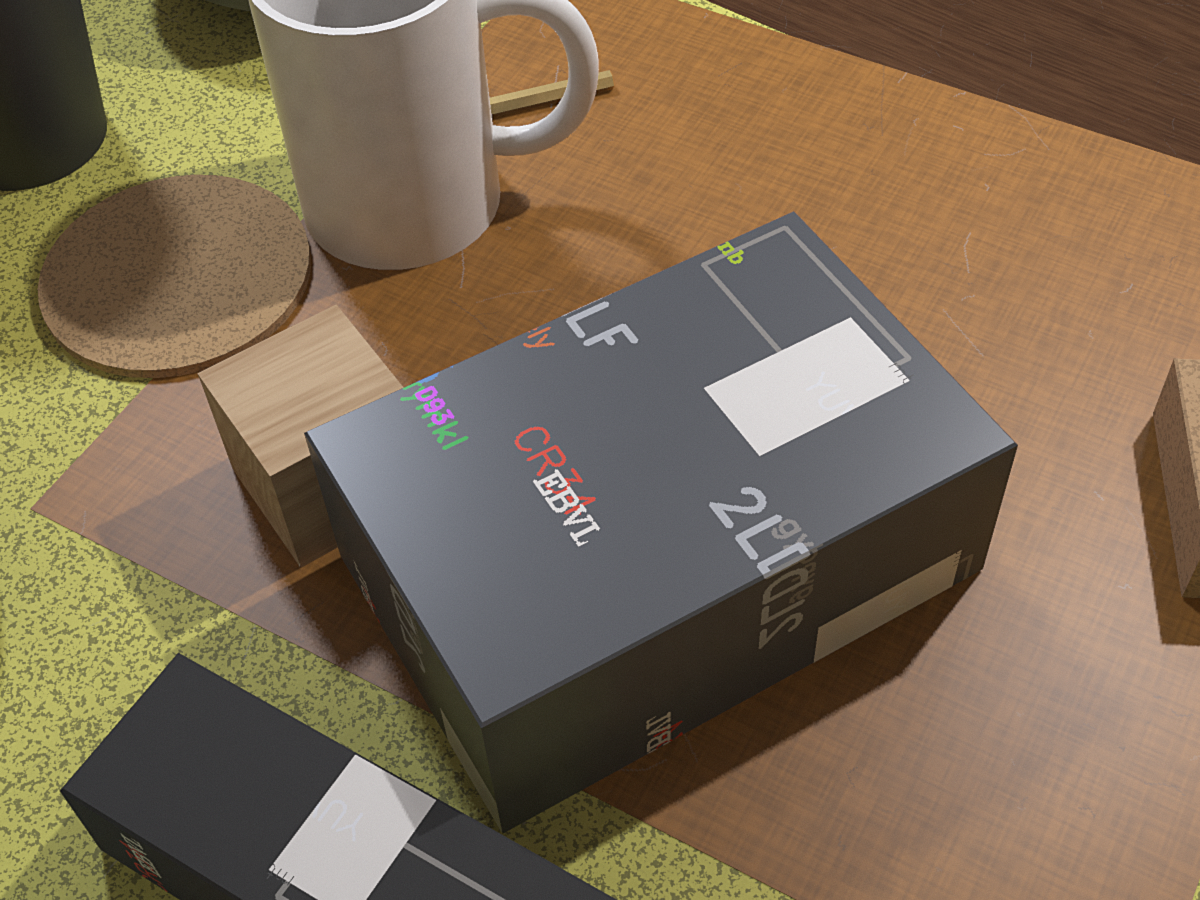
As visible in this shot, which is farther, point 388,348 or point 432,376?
point 388,348

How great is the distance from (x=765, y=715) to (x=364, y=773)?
112mm

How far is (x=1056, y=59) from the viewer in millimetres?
1558

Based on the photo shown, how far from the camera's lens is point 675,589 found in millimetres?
386

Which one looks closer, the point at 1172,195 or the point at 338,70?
the point at 338,70

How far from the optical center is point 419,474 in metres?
0.410

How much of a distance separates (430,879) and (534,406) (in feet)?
0.412

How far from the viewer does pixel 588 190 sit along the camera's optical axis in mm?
559

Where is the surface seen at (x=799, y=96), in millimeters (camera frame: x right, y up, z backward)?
(74, 130, -585)

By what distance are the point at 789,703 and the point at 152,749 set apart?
16.7 centimetres

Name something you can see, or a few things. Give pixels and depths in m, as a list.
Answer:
- box [657, 508]: 0.401 m
- mug [404, 118]: 0.489 m

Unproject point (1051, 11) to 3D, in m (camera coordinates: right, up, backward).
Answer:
(0.456, 0.443, -1.603)

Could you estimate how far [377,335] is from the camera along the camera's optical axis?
521 millimetres

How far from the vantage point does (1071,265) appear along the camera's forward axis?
52.9 cm

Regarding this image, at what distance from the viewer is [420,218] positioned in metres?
0.522

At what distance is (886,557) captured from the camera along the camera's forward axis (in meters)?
0.416

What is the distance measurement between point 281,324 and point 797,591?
0.696 ft

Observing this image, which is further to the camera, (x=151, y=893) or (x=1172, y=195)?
(x=1172, y=195)
